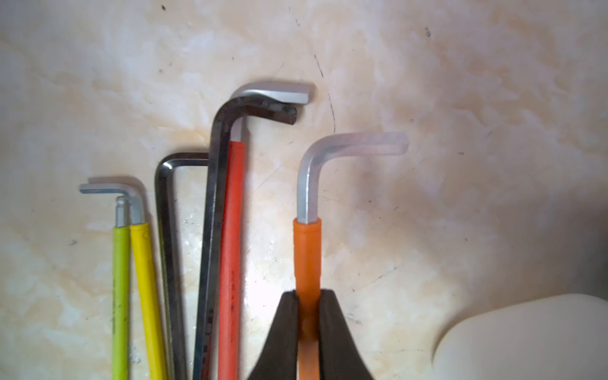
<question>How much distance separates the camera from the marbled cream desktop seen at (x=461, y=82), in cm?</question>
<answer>14.3</answer>
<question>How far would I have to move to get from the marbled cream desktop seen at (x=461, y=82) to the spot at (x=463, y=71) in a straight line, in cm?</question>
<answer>0.7</answer>
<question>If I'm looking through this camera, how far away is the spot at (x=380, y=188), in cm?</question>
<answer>14.7</answer>
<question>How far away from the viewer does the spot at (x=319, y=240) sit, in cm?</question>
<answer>8.4</answer>
